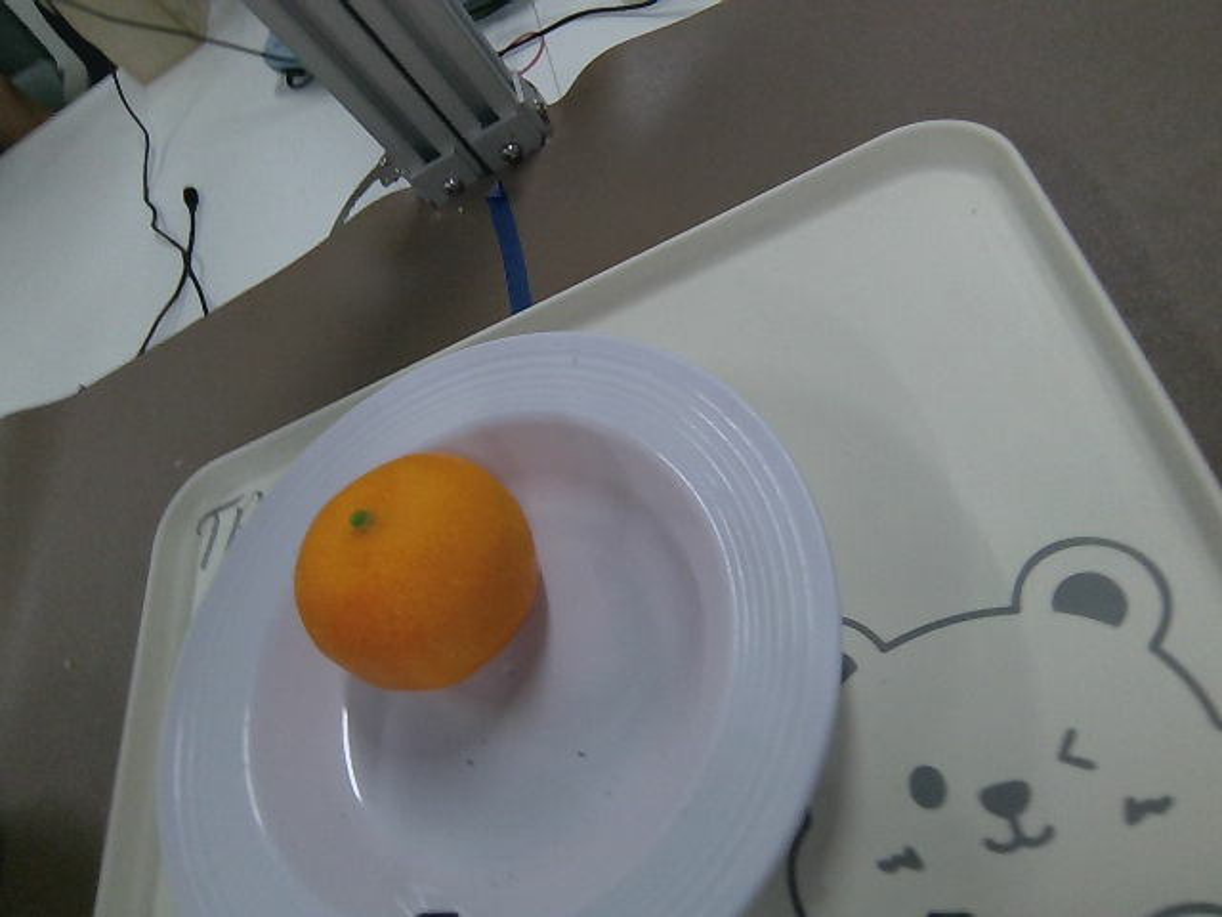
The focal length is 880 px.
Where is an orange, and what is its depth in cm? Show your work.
Pixel: (417, 568)
Endpoints: (332, 658), (503, 486)
Span in the image = sqrt((503 - 332)^2 + (658 - 486)^2) = 243 px
True span ≈ 6.7 cm
Depth = focal length * true span / span in the image = 880 * 6.7 / 243 = 24.3 cm
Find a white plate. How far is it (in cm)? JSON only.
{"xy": [625, 768], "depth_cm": 24.5}
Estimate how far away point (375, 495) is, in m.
0.246
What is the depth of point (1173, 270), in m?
0.252
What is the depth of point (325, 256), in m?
0.457
